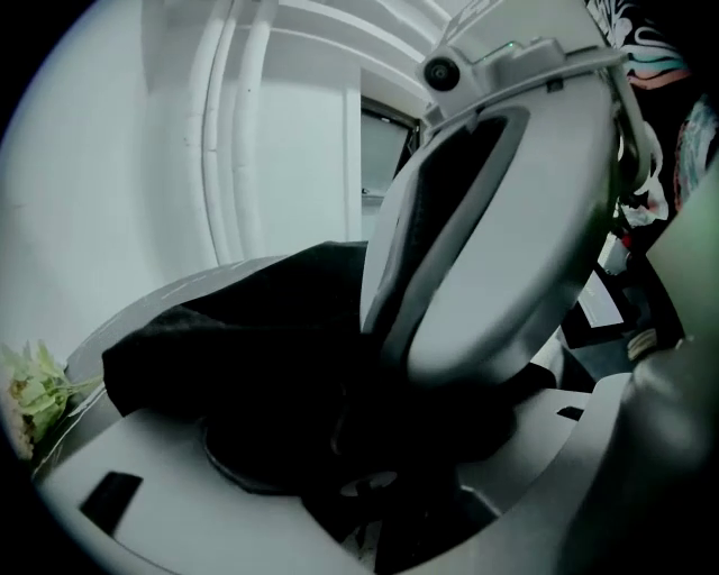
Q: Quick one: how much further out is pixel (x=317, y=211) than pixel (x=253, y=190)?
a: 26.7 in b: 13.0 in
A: b
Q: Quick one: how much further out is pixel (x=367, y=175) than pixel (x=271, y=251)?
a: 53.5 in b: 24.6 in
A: b
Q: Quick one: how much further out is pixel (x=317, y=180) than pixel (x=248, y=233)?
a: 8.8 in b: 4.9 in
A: a
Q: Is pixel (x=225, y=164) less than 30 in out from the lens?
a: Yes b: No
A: a
